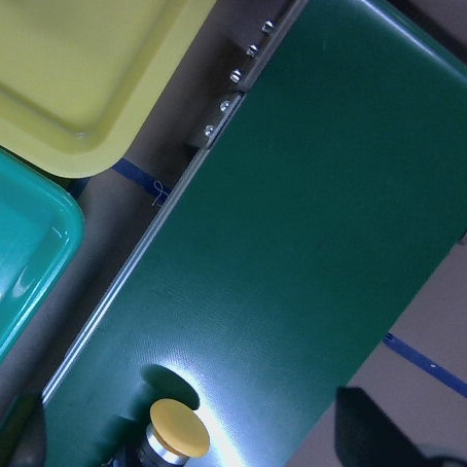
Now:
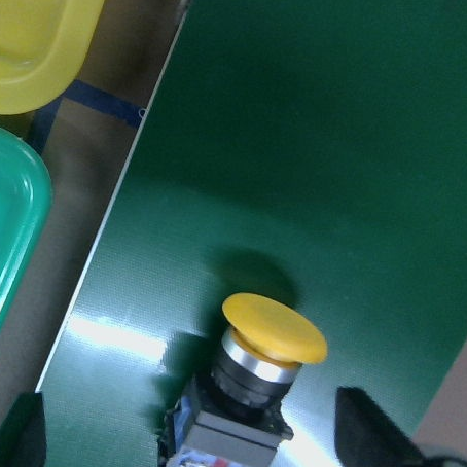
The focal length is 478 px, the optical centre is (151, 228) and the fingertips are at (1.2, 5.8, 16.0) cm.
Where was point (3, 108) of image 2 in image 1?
[64, 172]
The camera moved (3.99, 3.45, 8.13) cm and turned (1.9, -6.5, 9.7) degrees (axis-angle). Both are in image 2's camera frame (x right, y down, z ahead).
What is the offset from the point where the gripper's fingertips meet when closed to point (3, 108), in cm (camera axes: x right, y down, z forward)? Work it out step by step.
Match in image 1: (64, 172)
Lens distortion: small
Without the rotation = (64, 172) rotated by (-1.9, 6.5, -9.7) degrees = (112, 199)
Disparity in x = 112 − 3 = 109 px
Pixels from centre = 112 − 151 = -39 px
Depth = (focal length × move right − pixels from centre × move ahead) / disparity = (478 × 3.99 − (-39) × 8.13) / 109 = (1907.22 − (-317.07)) / 109 = 2224.29 / 109 = 20.4 cm
Right of the camera = (x − centre x) × depth / focal length = (3 − 151) × 20.4 / 478 = -6.3 cm
Down from the camera = (y − centre y) × depth / focal length = (108 − 228) × 20.4 / 478 = -5.1 cm
From the fingertips = (right, down, depth) − fingertips = (-6.3, -5.1, 20.4) − (1.2, 5.8, 16.0) = (-7.5, -10.9, 4.4) cm
Between the fingers? no
